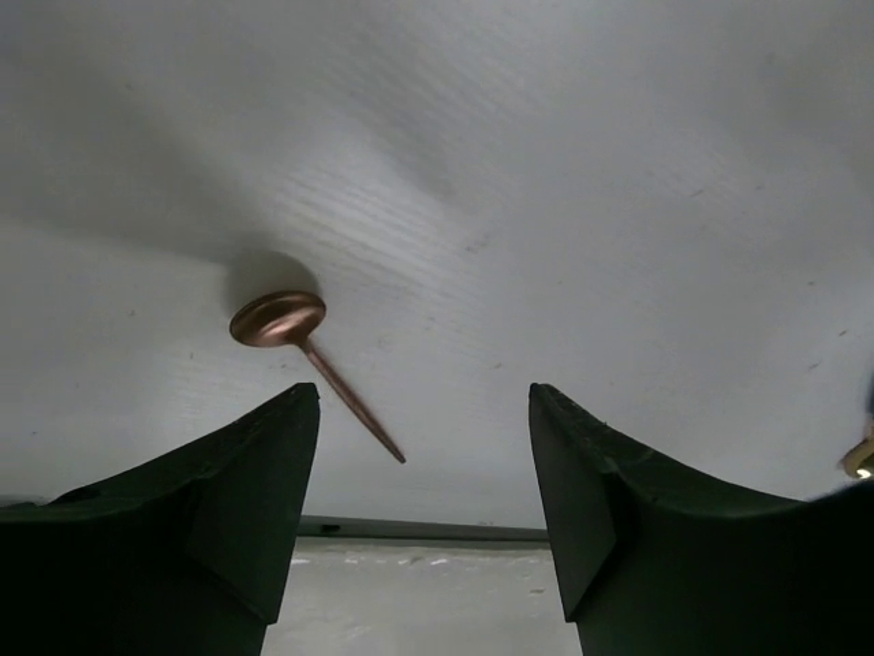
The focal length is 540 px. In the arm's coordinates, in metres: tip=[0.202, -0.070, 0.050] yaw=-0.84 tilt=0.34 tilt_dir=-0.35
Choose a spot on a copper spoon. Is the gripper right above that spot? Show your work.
Copper spoon: at (283, 317)
Going straight down, the gripper lands at: (384, 300)
Error right in the picture ~ -0.033 m
Error up in the picture ~ 0.008 m (measured in the arm's xy plane; from this camera angle, the point appears below the landing spot)
Picture right, in the arm's axes = (cos(yaw), sin(yaw)) = (cos(-0.84), sin(-0.84)) = (0.667, -0.745)
Picture up, in the arm's axes = (-sin(yaw), cos(yaw)) = (0.745, 0.667)
Move = error right * picture right + error up * picture up = -0.033 * (0.667, -0.745) + 0.008 * (0.745, 0.667) = (-0.016, 0.030) m
New position = tip + move = (0.202, -0.070) + (-0.016, 0.030) = (0.186, -0.040) m
Distance to move = sqrt((-0.016)**2 + 0.030**2) = 0.034 m
Lined up (within 0.02 m)? 0.034 >= 0.02, so no
